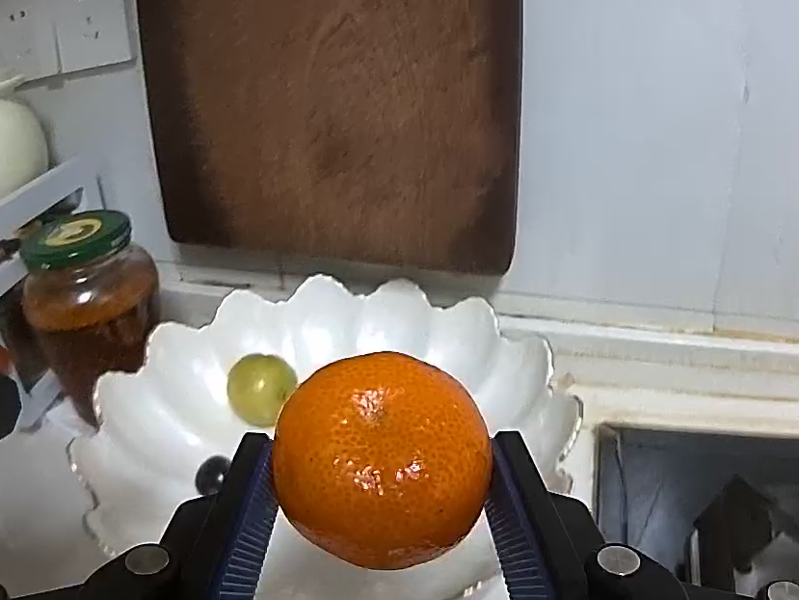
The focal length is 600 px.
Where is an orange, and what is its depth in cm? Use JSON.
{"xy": [380, 456], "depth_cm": 10.1}
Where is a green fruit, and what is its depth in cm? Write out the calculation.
Pixel: (262, 382)
Opposite edges: (240, 417), (276, 356)
Apparent size = √((276 - 240)² + (417 - 356)²) = 71 px
Physical size ≈ 4.7 cm
Distance from the camera = focal length · physical size / apparent size = 600 · 4.7 / 71 = 39.7 cm
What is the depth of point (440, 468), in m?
0.101
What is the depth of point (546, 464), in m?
0.295
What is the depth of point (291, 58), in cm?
35.6
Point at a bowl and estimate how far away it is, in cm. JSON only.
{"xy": [166, 417], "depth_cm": 36.8}
